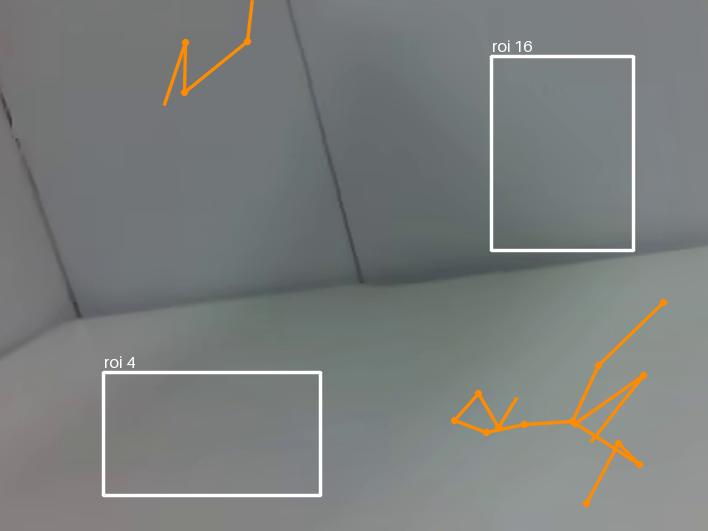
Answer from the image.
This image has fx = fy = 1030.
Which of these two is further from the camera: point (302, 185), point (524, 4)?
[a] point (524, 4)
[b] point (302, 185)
[b] point (302, 185)
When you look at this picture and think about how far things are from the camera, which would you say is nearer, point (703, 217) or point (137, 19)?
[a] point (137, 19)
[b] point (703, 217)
[b] point (703, 217)
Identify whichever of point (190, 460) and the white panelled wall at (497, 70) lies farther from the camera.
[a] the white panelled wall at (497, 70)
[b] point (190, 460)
[a] the white panelled wall at (497, 70)
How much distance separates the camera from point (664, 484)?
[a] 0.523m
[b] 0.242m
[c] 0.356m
[a] 0.523m
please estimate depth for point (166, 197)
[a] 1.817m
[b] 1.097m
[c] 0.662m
[b] 1.097m
